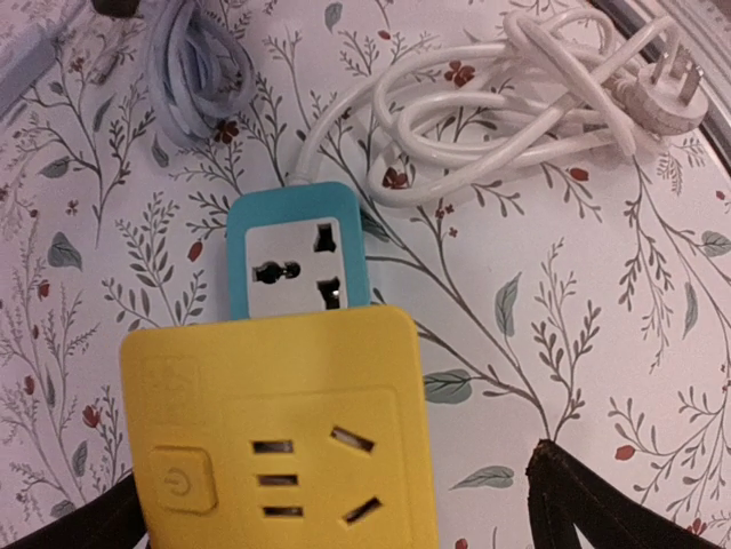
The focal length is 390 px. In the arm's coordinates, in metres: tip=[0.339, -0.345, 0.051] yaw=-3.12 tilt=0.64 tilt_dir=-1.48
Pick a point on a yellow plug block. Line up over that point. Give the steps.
Yellow plug block: at (280, 435)
Where the gripper would land: (363, 470)
Gap right in the image ≈ -0.013 m
Gap up in the image ≈ 0.017 m
Image right, in the arm's axes = (cos(yaw), sin(yaw)) = (cos(-3.12), sin(-3.12)) = (-1.000, -0.022)
Image up, in the arm's axes = (-sin(yaw), cos(yaw)) = (0.022, -1.000)
Move = gap right * image right + gap up * image up = -0.013 * (-1.000, -0.022) + 0.017 * (0.022, -1.000) = (0.013, -0.017) m
New position = tip + move = (0.339, -0.345) + (0.013, -0.017) = (0.352, -0.362) m
Length of the move = sqrt(0.013^2 + (-0.017)^2) = 0.021 m
Already lined up (within 0.02 m)? 0.021 >= 0.02, so no
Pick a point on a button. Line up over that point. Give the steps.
Button: at (181, 469)
Where the gripper would land: (363, 470)
Gap right in the image ≈ -0.033 m
Gap up in the image ≈ 0.009 m
Image right, in the arm's axes = (cos(yaw), sin(yaw)) = (cos(-3.12), sin(-3.12)) = (-1.000, -0.022)
Image up, in the arm's axes = (-sin(yaw), cos(yaw)) = (0.022, -1.000)
Move = gap right * image right + gap up * image up = -0.033 * (-1.000, -0.022) + 0.009 * (0.022, -1.000) = (0.033, -0.008) m
New position = tip + move = (0.339, -0.345) + (0.033, -0.008) = (0.372, -0.353) m
Length of the move = sqrt(0.033^2 + (-0.008)^2) = 0.034 m
Already lined up (within 0.02 m)? 0.034 >= 0.02, so no
